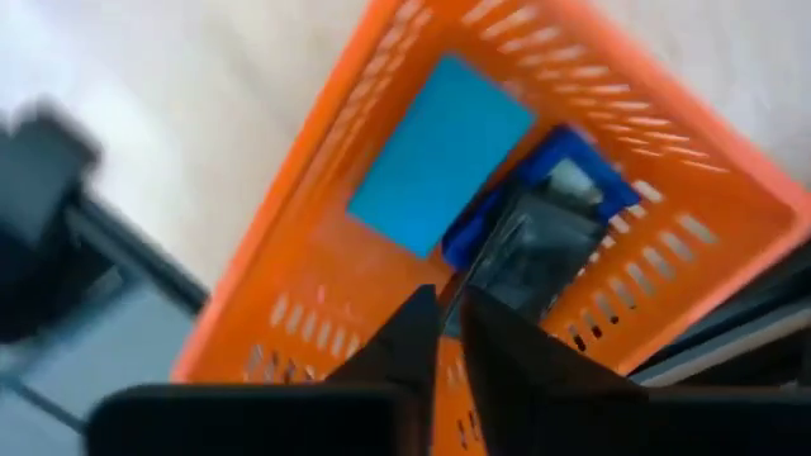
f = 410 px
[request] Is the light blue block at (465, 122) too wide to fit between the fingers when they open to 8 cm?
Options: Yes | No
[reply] No
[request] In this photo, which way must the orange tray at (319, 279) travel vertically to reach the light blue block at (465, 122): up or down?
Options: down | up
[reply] up
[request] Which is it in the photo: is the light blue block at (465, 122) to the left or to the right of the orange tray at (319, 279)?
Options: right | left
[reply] right
